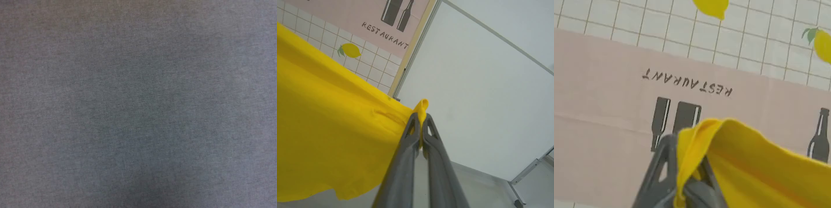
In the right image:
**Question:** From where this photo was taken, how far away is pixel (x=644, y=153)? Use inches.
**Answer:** Approx. 16 inches.

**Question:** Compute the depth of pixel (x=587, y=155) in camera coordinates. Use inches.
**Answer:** Approx. 15 inches.

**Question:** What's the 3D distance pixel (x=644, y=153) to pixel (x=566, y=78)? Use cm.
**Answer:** Approx. 15 centimeters.

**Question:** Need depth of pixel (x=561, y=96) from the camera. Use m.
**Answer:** Approx. 0.39 meters.

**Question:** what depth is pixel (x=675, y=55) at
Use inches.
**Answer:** Approx. 17 inches.

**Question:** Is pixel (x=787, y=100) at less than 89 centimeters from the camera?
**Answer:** Yep.

